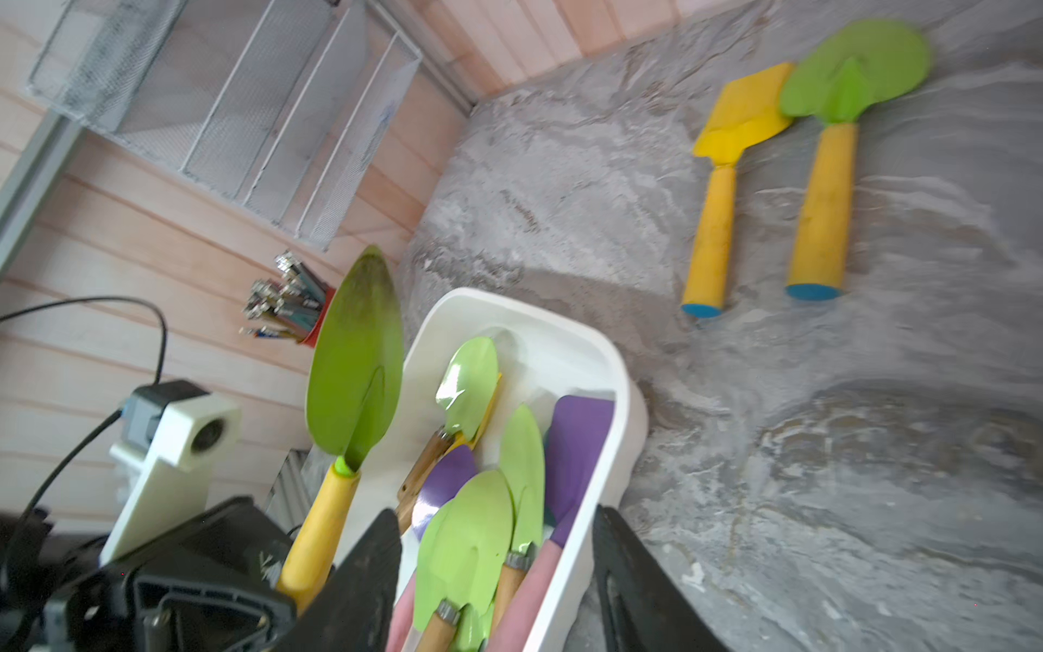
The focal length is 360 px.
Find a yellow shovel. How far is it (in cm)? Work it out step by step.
Pixel: (744, 120)
Edge pixels: (682, 297), (766, 69)
Apparent span = sqrt((766 - 682)^2 + (297 - 69)^2) = 243 px
Real span ≈ 18.7 cm
Depth = focal length * real span / apparent span = 360 * 18.7 / 243 = 27.7 cm
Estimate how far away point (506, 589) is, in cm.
26.8
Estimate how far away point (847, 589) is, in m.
0.17
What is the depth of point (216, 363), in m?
0.59
